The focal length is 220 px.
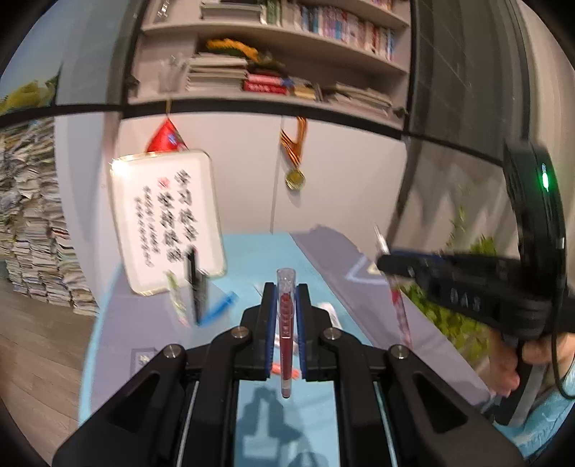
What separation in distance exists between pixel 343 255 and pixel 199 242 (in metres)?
0.34

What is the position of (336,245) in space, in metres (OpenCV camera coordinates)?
(0.126, 0.029, 0.572)

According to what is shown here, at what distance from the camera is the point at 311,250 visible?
0.53m

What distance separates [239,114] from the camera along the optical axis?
567 millimetres

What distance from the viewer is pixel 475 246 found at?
1.797 ft

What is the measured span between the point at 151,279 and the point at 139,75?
67.6 centimetres

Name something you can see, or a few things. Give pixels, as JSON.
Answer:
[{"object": "red pen", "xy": [286, 333]}]

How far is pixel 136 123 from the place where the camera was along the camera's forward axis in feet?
1.56

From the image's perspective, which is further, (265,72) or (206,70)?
(265,72)

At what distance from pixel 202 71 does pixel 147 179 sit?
1.507 feet

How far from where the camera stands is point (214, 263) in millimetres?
397

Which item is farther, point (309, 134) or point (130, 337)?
point (309, 134)

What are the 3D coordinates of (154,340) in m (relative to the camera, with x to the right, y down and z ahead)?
(-0.195, 0.153, 0.250)

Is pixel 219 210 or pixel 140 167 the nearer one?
pixel 140 167

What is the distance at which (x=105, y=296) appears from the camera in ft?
0.94

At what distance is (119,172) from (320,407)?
0.47 m

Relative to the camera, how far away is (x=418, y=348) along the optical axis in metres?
0.28

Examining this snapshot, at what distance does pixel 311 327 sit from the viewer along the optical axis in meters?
0.09
